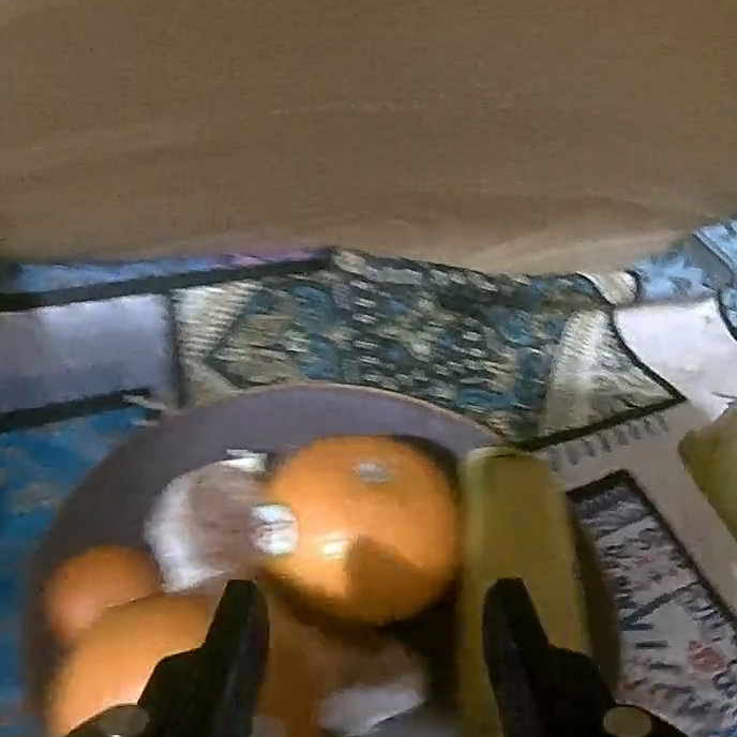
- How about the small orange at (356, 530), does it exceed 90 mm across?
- No.
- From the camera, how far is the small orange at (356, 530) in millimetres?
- 182 mm.
